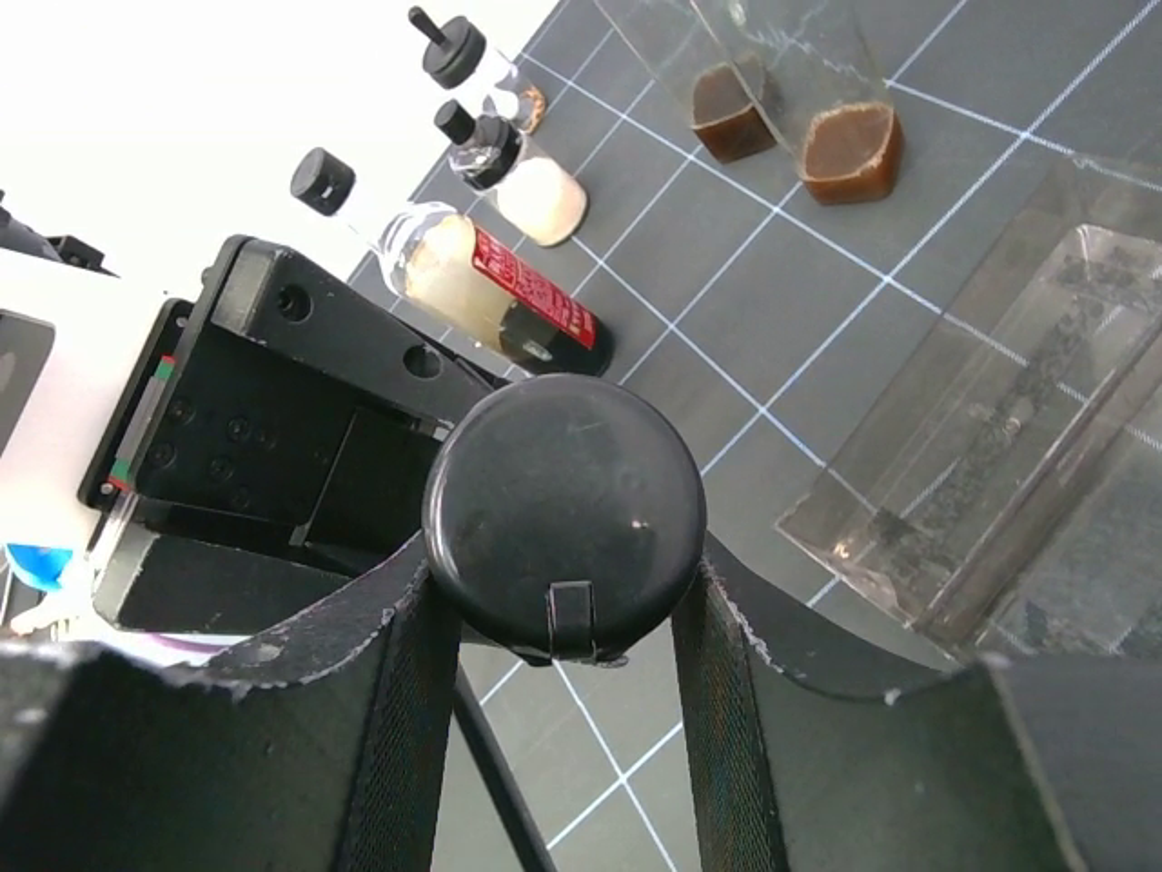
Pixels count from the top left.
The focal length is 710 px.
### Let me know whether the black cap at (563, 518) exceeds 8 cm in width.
no

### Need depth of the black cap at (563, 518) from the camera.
Roughly 3.9 in from the viewpoint.

